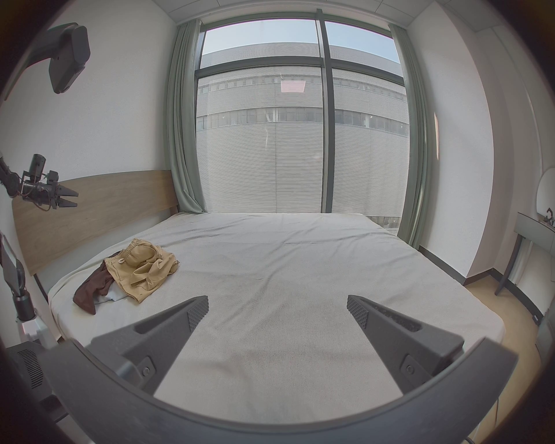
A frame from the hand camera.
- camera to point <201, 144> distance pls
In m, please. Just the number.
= 1.42
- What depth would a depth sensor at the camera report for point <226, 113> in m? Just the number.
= 1.33
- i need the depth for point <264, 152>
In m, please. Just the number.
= 1.44
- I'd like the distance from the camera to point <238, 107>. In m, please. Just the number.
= 1.31
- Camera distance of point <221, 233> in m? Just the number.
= 0.96
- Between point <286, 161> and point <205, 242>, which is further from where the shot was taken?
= point <286, 161>
